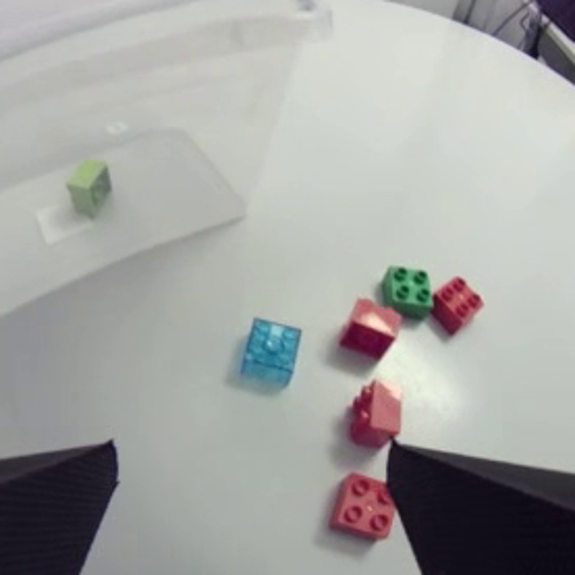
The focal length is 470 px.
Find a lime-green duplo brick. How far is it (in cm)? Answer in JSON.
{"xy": [88, 183], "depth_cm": 24.7}
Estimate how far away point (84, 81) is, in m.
0.176
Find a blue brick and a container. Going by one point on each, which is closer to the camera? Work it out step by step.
Blue brick: pixel (272, 343), depth ~ 28.9 cm
Container: pixel (13, 88), depth ~ 16.0 cm
Depths: 16.0 < 28.9
Closer: container
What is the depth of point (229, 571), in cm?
23.7
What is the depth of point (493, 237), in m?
0.389
